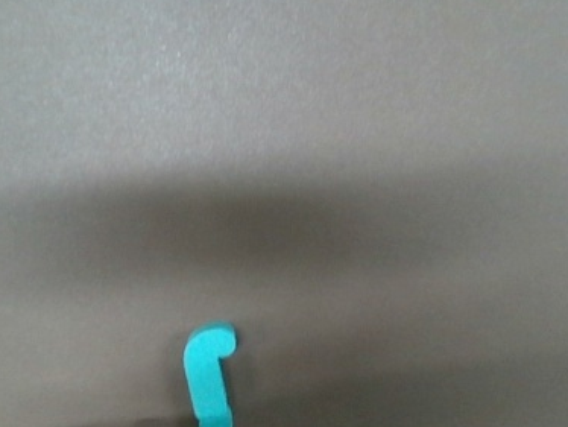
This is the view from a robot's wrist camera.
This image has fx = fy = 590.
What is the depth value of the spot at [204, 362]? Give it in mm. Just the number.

157

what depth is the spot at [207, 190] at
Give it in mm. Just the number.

160

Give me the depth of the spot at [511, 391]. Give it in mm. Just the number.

178

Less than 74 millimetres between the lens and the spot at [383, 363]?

No.

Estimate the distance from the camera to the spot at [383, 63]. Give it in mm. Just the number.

163

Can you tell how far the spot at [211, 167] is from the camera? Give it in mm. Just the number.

160

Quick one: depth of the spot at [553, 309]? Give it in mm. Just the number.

177

